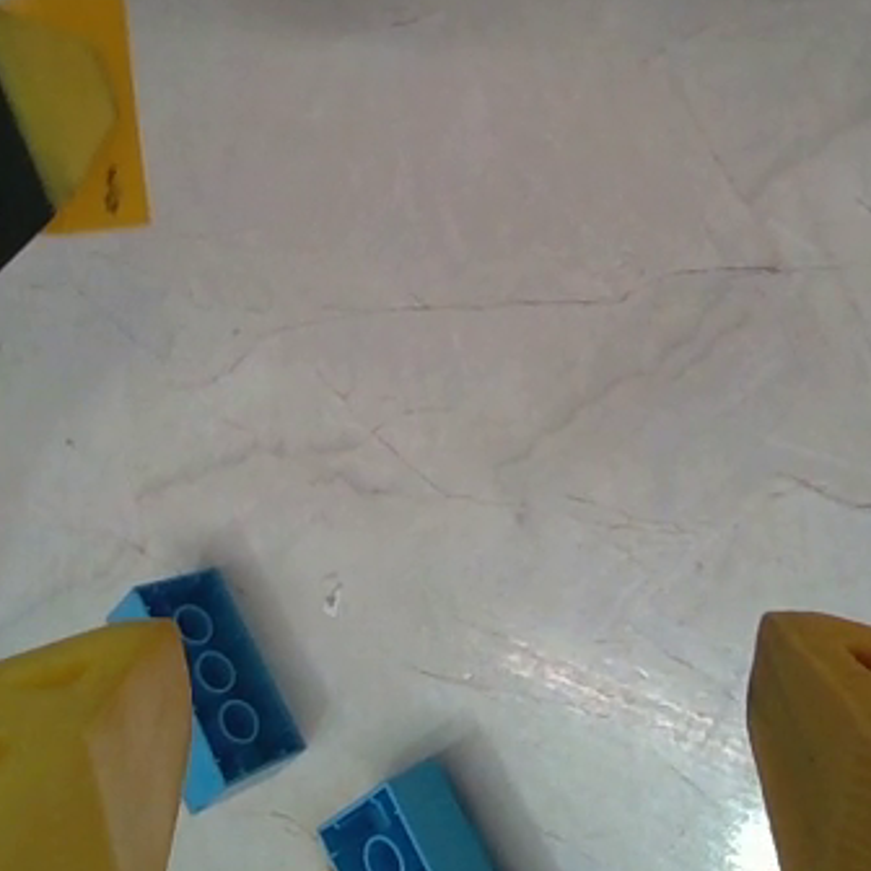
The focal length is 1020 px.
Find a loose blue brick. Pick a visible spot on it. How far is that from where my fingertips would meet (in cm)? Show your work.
Where the fingertips would meet: at (465, 672), depth ≈ 9.3 cm
Loose blue brick: at (213, 685), depth ≈ 30.1 cm
Forward = object depth − fingertip depth = 30.1 − 9.3 = 20.8 cm
Right of the fingertips ≈ -7.1 cm
Down from the fingertips ≈ 8.3 cm
Distance = √(forward² + right² + down²) = √(20.8² + (-7.1)² + 8.3²) = 23.5 cm
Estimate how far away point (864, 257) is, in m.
0.211
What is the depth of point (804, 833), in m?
0.081
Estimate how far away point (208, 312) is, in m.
0.333
